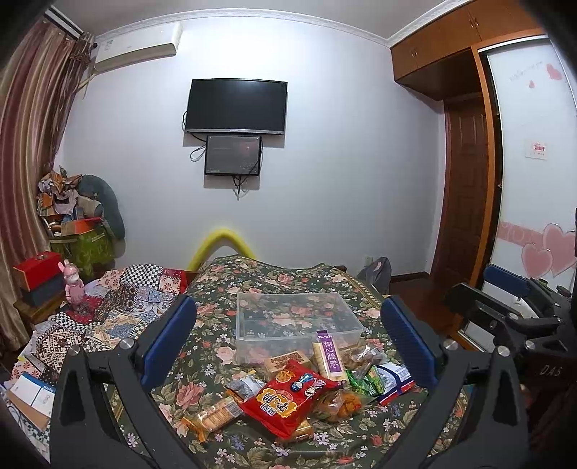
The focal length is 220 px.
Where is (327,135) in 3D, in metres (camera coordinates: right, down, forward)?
(0.305, -0.779, 1.628)

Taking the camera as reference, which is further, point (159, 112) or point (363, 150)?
point (363, 150)

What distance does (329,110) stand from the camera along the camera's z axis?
5.179 feet

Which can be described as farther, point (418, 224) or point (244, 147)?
point (418, 224)

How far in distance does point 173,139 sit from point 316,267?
4.504 ft

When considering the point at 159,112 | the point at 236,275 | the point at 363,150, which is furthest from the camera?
the point at 363,150

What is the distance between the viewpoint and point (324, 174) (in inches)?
66.95

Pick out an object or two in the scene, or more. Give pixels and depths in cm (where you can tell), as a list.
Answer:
- clear plastic bin (298, 327)
- wooden door (465, 188): 161.6 cm
- TV (236, 106): 137.5 cm
- blue-and-white bag (395, 382): 28.6 cm
- red bag (290, 400): 23.8 cm
- floral bedspread (274, 278): 85.0 cm

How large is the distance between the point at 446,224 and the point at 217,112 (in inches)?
92.48

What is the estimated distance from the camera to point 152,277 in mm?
935

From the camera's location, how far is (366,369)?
1.046 feet

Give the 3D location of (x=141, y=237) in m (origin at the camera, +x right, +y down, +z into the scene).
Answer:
(-1.189, 0.034, 1.493)

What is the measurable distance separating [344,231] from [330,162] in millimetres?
595

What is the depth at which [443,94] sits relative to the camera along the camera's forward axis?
1.539m

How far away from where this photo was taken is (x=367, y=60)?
150.9 cm

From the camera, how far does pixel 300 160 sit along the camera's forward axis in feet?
5.366

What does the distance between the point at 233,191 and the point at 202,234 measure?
40.7cm

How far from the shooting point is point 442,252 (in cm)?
193.8
